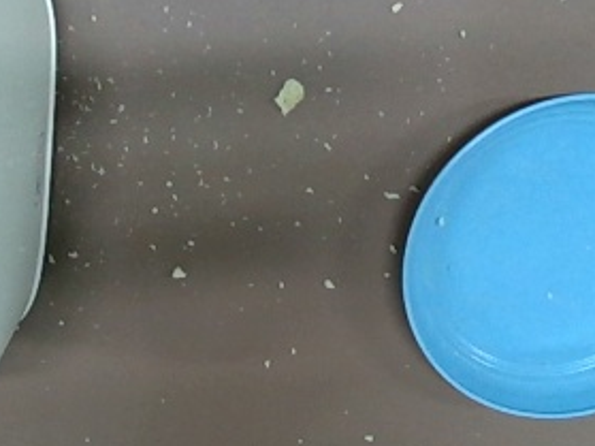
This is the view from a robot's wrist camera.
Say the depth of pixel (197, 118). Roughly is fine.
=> 45 cm, roughly.
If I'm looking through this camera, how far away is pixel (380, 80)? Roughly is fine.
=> It's roughly 46 cm from the lens.
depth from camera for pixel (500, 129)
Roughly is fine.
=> The camera is 45 cm from pixel (500, 129).
